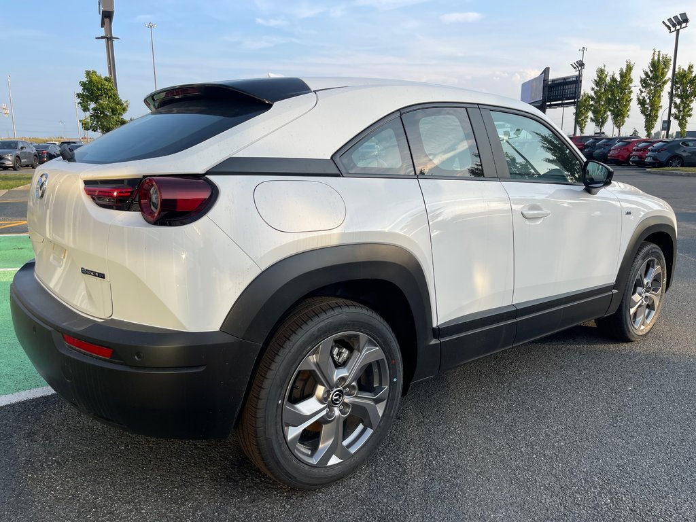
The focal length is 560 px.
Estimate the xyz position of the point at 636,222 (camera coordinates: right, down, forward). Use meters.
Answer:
(2.00, -0.27, 3.89)

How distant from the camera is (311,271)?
7.14 feet

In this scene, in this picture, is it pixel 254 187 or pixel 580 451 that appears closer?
pixel 254 187

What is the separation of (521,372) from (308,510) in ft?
6.34

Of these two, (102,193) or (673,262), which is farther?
(673,262)

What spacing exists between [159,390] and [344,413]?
830 millimetres

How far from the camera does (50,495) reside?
2.32 m

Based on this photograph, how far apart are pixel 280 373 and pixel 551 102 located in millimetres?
66171

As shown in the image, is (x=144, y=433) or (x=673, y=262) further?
(x=673, y=262)

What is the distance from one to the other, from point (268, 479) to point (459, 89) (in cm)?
223

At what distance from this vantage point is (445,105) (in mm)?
2902

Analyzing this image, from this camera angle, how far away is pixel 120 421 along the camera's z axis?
2.10m

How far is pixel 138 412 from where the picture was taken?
6.69ft

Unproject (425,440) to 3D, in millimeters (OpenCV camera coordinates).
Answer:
(388, 904, 2818)

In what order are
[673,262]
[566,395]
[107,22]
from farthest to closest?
[107,22], [673,262], [566,395]

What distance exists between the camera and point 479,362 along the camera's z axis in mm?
3838

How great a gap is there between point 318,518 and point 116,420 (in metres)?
0.88

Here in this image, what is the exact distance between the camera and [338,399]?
2416 millimetres

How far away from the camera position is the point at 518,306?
3.11 meters

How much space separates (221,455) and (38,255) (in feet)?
4.28

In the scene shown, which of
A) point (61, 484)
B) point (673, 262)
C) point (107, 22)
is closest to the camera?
point (61, 484)

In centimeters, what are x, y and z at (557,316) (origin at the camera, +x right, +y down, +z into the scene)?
(127, 34, 339)

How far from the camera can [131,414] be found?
6.74ft
